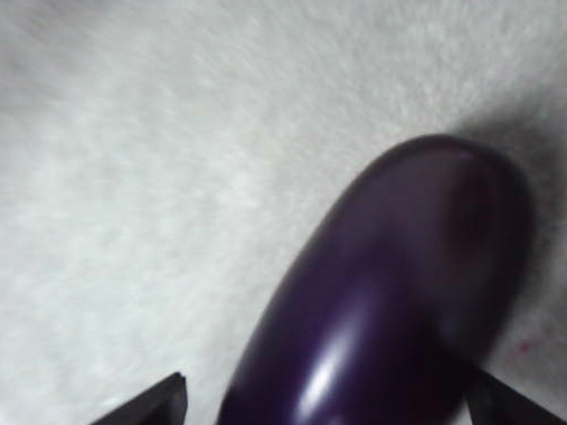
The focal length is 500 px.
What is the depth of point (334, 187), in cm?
13.8
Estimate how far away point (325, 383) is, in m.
0.10
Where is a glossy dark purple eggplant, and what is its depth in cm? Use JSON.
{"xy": [372, 357], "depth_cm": 9.7}
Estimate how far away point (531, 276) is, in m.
0.12
